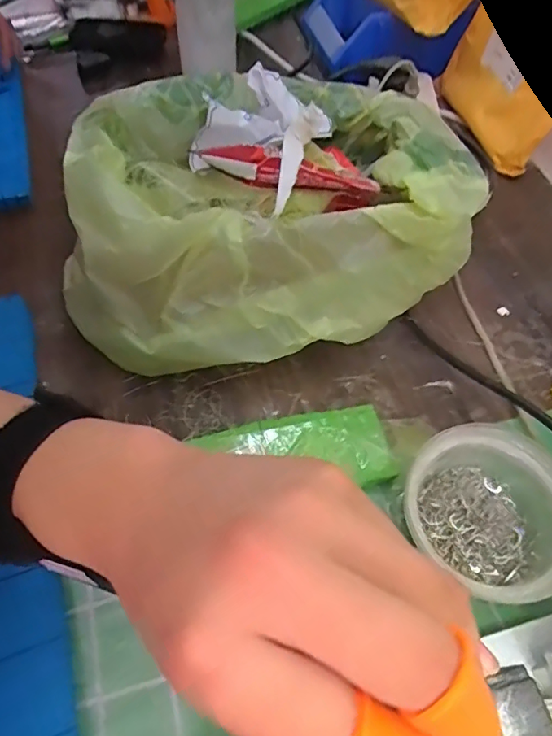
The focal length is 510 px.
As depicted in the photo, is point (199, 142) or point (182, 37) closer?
point (199, 142)

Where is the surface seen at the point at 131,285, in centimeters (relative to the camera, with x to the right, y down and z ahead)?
(-9.4, -5.4, 33.3)

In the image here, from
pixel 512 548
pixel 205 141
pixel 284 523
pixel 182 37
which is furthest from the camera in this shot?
pixel 182 37

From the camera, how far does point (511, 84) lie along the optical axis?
51.5 cm

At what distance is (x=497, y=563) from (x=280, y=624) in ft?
0.730

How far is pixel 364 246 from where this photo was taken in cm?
34.5

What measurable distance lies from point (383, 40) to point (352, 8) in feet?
0.319

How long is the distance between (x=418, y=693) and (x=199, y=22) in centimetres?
59.8

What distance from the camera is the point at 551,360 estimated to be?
41.2 cm

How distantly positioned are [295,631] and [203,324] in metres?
0.255

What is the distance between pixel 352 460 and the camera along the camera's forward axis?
1.129ft

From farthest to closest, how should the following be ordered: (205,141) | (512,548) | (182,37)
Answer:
(182,37)
(205,141)
(512,548)

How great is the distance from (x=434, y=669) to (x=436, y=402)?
0.292 meters

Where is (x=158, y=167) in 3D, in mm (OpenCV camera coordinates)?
(-78, -133, 341)

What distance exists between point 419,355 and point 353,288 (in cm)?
9.2

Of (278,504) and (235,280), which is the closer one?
(278,504)

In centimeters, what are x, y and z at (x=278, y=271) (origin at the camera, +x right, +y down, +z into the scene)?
(0.2, -6.6, 34.7)

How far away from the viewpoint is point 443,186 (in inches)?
13.22

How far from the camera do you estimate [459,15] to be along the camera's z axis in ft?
1.780

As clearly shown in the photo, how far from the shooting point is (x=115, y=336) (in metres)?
0.352

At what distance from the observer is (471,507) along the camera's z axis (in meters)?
0.315

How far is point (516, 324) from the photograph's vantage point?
0.430 m

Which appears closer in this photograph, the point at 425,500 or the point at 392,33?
the point at 425,500
